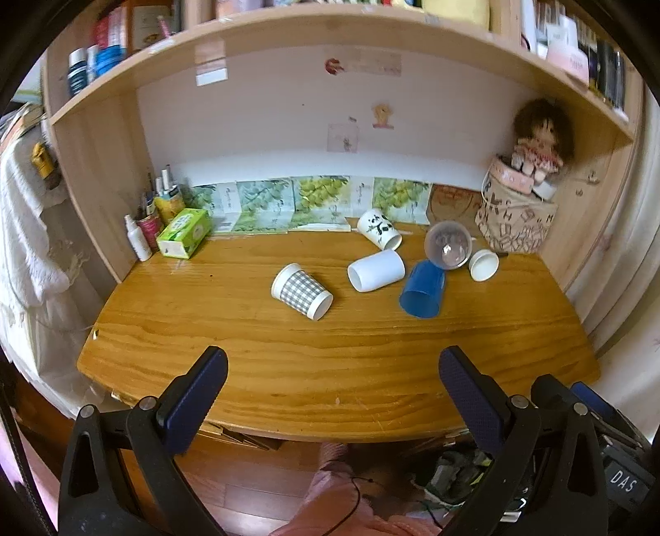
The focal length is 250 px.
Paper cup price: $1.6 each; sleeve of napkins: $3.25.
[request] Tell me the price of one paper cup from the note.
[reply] One paper cup costs $1.6.
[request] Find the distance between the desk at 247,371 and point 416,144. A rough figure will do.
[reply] Approximately 0.59 metres.
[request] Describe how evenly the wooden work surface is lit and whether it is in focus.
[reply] The work surface is brightly and fairly evenly lit, and it looks reasonably sharp.
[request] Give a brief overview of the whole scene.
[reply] A wooden desk with a curved shelf above it holds several cups, many of them lying on their sides, along with a green box, some bottles and a doll. Two dark gripper fingers reach in from the lower edge of the view. A person's leg in pink clothing is visible below the desk, and white fabric hangs at the left.
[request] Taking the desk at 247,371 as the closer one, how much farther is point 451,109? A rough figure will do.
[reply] My estimate is 0.10 metres.
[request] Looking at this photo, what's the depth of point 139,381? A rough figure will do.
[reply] The camera is 0.31 metres from point 139,381.
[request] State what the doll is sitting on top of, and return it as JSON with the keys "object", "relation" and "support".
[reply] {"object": "doll", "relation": "on top of", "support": "woven-looking basket"}
